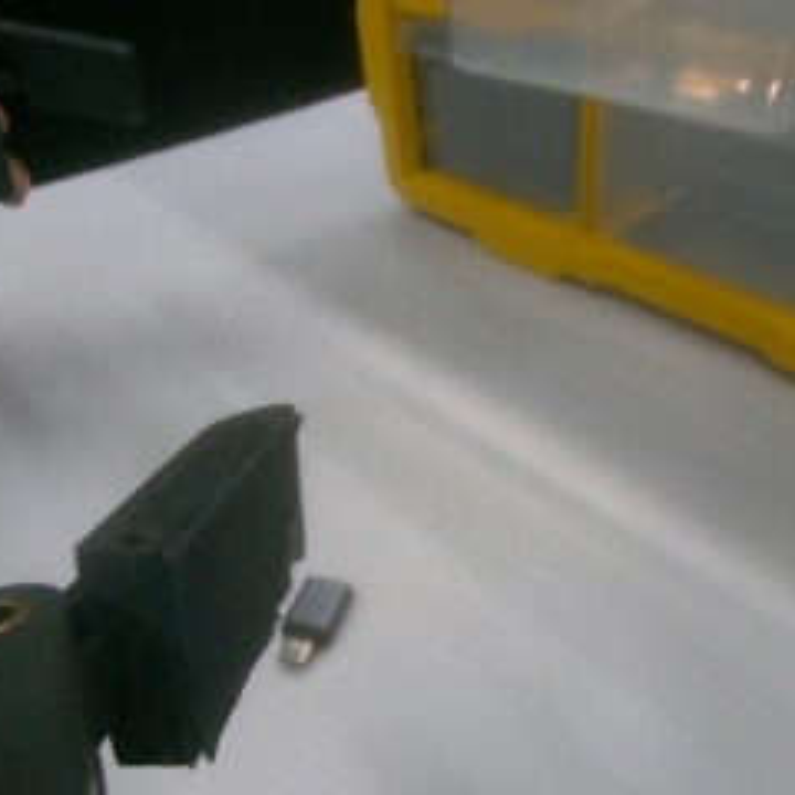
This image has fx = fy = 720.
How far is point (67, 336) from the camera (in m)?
0.33
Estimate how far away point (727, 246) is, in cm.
29.4
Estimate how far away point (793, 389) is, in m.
0.28
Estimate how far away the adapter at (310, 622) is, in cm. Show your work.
True size ≈ 2.5 cm
Edge pixels: (291, 662), (332, 579)
Apparent size = √((332 − 291)² + (662 − 579)²) = 93 px
Distance from the camera = focal length × true size ÷ apparent size = 720 × 2.5 ÷ 93 = 19.4 cm
